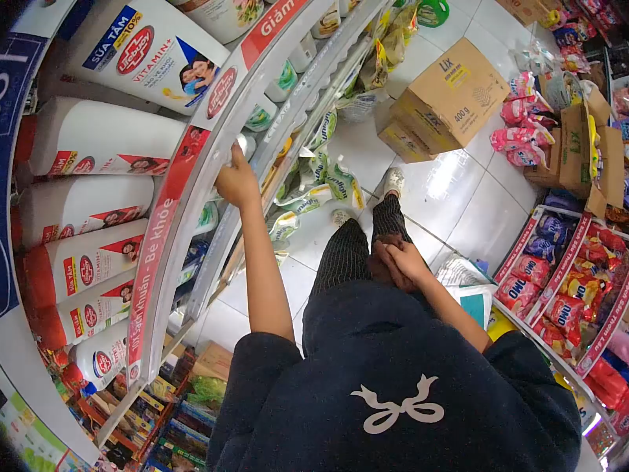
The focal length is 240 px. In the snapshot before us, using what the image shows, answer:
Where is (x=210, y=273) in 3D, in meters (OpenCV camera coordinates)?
(-0.293, 0.104, 0.633)

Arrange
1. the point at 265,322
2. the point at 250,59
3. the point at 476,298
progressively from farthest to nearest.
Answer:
the point at 476,298 → the point at 265,322 → the point at 250,59

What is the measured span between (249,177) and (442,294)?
0.389m

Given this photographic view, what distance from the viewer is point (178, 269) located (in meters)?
0.362

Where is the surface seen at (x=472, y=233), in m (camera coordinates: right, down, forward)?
(0.914, -0.014, 1.197)

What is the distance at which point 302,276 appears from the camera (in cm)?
126.1

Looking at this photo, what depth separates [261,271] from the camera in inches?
13.32

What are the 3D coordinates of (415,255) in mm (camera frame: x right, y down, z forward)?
(198, 39, 451)

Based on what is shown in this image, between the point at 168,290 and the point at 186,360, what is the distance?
53.43 inches

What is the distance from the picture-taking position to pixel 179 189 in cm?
27.6

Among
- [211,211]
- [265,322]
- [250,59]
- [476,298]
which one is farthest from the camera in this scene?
[476,298]

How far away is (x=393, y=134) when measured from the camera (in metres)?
0.927

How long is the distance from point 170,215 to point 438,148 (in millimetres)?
827

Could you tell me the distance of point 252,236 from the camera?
349mm

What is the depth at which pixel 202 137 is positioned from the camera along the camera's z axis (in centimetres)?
25.9

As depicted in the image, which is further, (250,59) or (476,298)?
(476,298)

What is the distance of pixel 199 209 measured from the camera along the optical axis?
1.093ft

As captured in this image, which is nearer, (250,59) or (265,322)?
(250,59)

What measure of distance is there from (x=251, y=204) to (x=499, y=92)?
0.866 metres

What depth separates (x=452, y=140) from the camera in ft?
2.073

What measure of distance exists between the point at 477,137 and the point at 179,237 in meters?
1.501

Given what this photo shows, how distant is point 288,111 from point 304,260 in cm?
86.0
